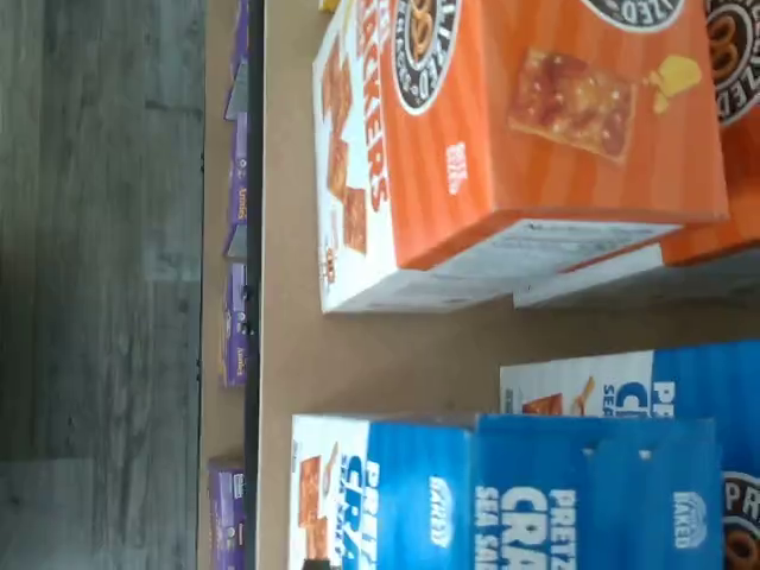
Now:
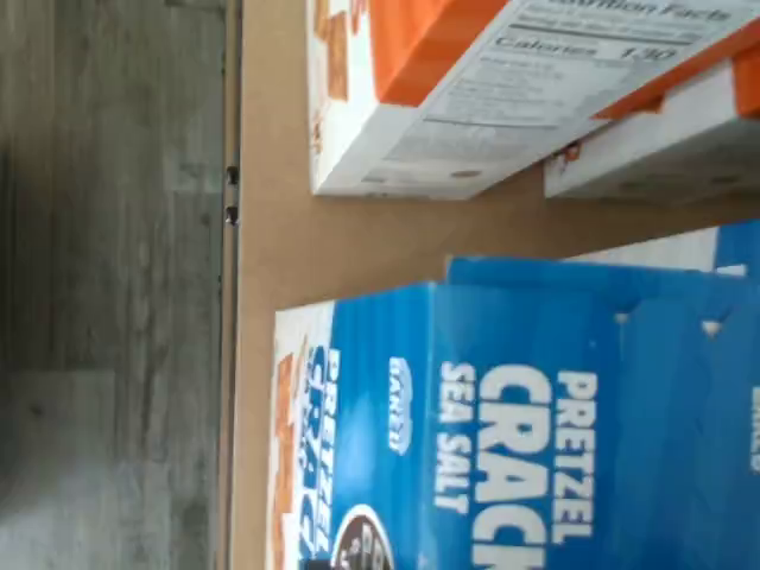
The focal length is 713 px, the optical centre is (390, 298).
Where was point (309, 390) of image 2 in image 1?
[344, 490]
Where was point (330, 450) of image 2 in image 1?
[372, 542]
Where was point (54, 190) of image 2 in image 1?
[36, 283]
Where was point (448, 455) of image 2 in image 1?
[482, 549]
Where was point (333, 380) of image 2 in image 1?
[372, 486]
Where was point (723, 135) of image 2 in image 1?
[654, 275]
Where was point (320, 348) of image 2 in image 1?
[355, 458]
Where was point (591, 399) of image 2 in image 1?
[572, 507]
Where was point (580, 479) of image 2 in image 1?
[566, 560]
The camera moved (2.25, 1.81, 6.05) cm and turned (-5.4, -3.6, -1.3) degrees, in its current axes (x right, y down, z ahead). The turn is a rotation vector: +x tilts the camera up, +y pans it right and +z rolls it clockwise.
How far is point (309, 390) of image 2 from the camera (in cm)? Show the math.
Match in image 1: (344, 490)
Lens distortion: small
Corrected for the turn = (344, 490) rotated by (5.4, 3.6, 1.3) degrees = (386, 419)
Shift in x = 386 − 309 = 77 px
Pixels from centre = 386 − 390 = -4 px
Depth = (focal length × move right − pixels from centre × move ahead) ÷ shift = (713 × 2.25 − (-4) × 6.05) ÷ 77 = (1604.25 − (-24.2)) ÷ 77 = 1628.45 ÷ 77 = 21.1 cm
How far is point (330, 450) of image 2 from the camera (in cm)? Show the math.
Match in image 1: (372, 542)
Lens distortion: small
Corrected for the turn = (372, 542) rotated by (5.4, 3.6, 1.3) degrees = (412, 469)
Shift in x = 412 − 330 = 82 px
Pixels from centre = 412 − 390 = 22 px
Depth = (focal length × move right − pixels from centre × move ahead) ÷ shift = (713 × 2.25 − 22 × 6.05) ÷ 82 = (1604.25 − 133.1) ÷ 82 = 1471.15 ÷ 82 = 17.9 cm
